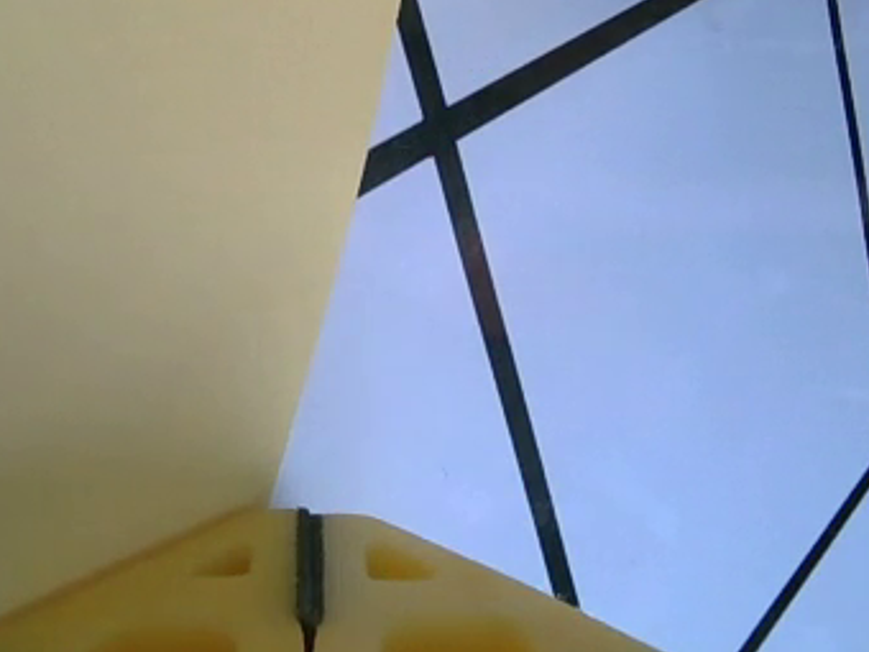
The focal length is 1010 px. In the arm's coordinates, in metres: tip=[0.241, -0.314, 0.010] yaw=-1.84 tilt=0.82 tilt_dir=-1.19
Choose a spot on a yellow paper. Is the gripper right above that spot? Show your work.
Yellow paper: pixel (19, 57)
Where the gripper would land: (282, 554)
Error right in the image ≈ -0.028 m
Error up in the image ≈ 0.045 m
Image right, in the arm's axes = (cos(yaw), sin(yaw)) = (cos(-1.84), sin(-1.84)) = (-0.266, -0.964)
Image up, in the arm's axes = (-sin(yaw), cos(yaw)) = (0.964, -0.266)
Move = error right × image right + error up × image up = -0.028 × (-0.266, -0.964) + 0.045 × (0.964, -0.266) = (0.051, 0.015) m
Goal = tip + move = (0.241, -0.314) + (0.051, 0.015) = (0.292, -0.299) m
Distance to move = √(0.051² + 0.015²) = 0.053 m
Lined up (within 0.02 m)? 0.053 ≥ 0.02, so no
